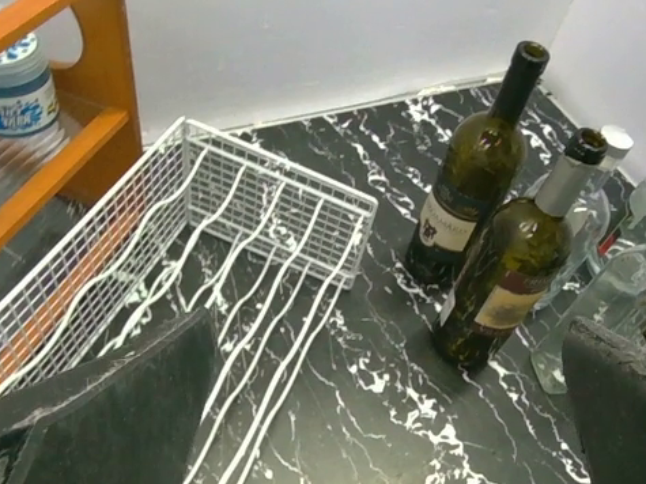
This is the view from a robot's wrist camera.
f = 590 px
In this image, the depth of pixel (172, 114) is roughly 76 centimeters.
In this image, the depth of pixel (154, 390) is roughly 12 centimeters.
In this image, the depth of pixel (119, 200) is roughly 52 centimeters.
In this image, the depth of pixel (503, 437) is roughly 56 centimeters.
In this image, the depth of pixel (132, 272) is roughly 62 centimeters.
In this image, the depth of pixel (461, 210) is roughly 57 centimeters.
